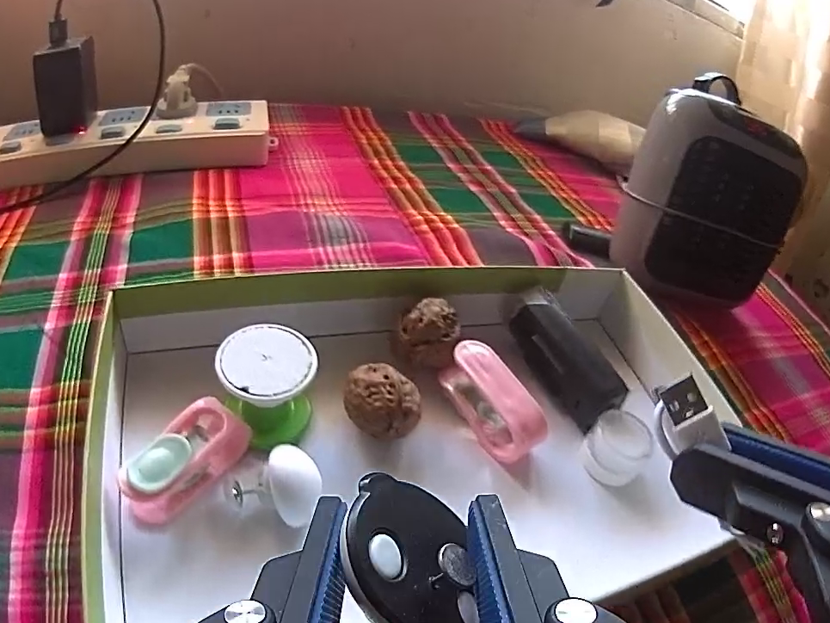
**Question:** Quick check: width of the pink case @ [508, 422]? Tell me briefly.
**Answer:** The width of the pink case @ [508, 422] is 2.6 centimeters.

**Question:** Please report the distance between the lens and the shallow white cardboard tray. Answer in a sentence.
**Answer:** The image puts the shallow white cardboard tray at a depth of 14.1 centimeters.

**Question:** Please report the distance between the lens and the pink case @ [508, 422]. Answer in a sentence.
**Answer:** From the look of it, the pink case @ [508, 422] is 18.7 centimeters from the camera.

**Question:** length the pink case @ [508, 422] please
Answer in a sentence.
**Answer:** Measured along its longest side, the pink case @ [508, 422] is about 4.5 centimeters.

